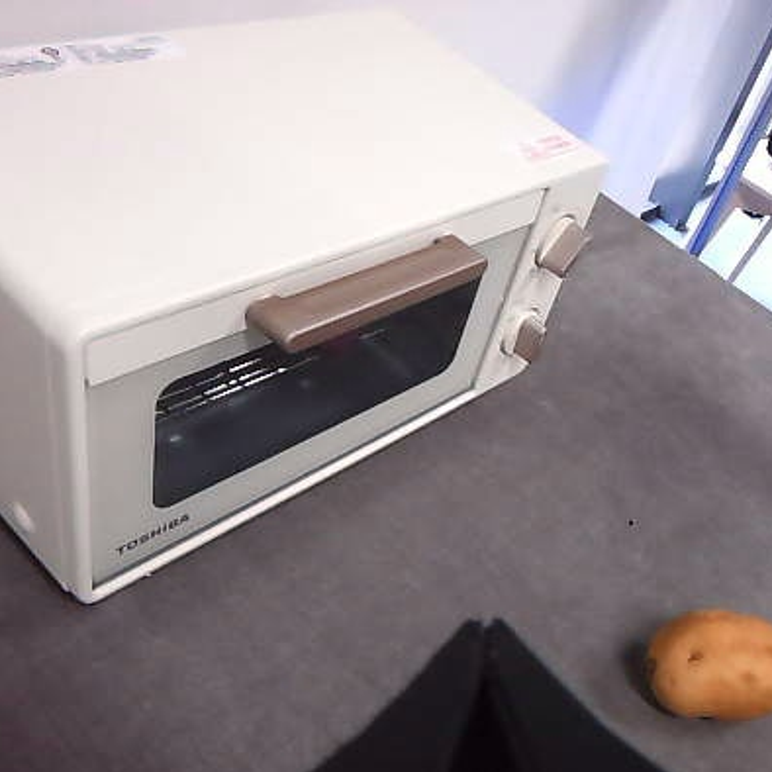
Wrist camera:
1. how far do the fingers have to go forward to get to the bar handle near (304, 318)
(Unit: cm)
28.2 cm or so.
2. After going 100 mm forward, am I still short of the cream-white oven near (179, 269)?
yes
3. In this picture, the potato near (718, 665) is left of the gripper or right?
Right, that's it.
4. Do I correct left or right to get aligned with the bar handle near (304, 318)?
Left, no doubt.
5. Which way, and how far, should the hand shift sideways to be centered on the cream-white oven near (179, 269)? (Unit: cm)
12.6 cm left, more or less.
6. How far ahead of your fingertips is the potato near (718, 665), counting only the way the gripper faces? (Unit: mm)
328 mm or so.
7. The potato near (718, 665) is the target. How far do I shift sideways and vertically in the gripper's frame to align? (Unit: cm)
The gripper should go 13.2 cm right and 20.8 cm down.
